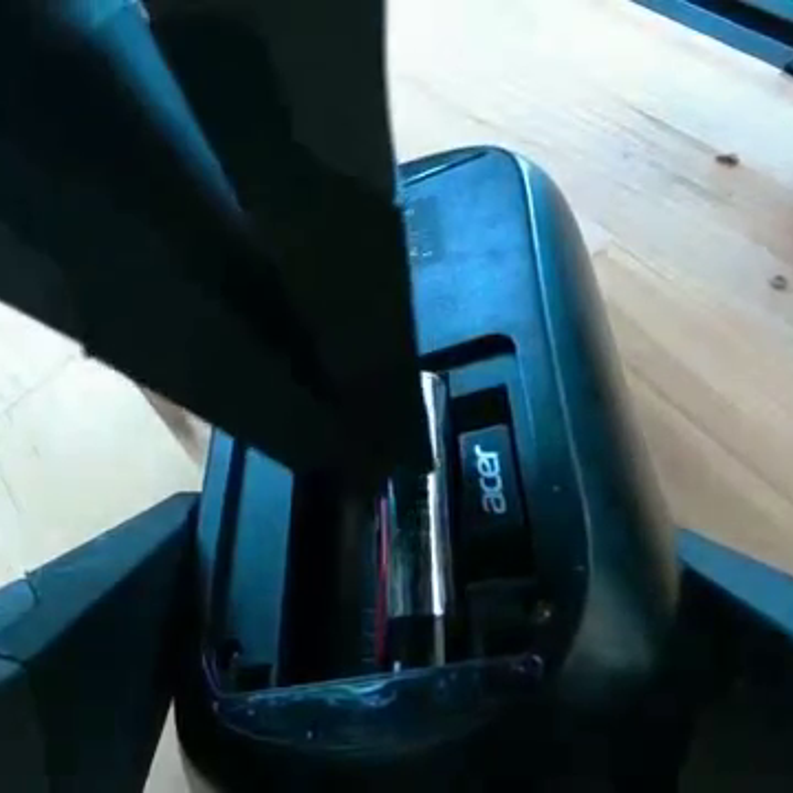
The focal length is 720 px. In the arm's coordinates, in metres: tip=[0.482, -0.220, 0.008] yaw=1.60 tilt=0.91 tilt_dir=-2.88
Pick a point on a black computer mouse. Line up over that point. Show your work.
Black computer mouse: pixel (547, 331)
Where the gripper would land: (398, 527)
Gap right in the picture: about 0.024 m
Gap up in the picture: about 0.014 m
Picture right, in the arm's axes = (cos(yaw), sin(yaw)) = (cos(1.60), sin(1.60)) = (-0.029, 1.000)
Picture up, in the arm's axes = (-sin(yaw), cos(yaw)) = (-1.000, -0.029)
Move = gap right * picture right + gap up * picture up = 0.024 * (-0.029, 1.000) + 0.014 * (-1.000, -0.029) = (-0.015, 0.024) m
Goal = tip + move = (0.482, -0.220) + (-0.015, 0.024) = (0.467, -0.196) m
Distance to move = sqrt((-0.015)^2 + 0.024^2) = 0.028 m
Lined up already (within 0.02 m)? 0.028 >= 0.02, so no
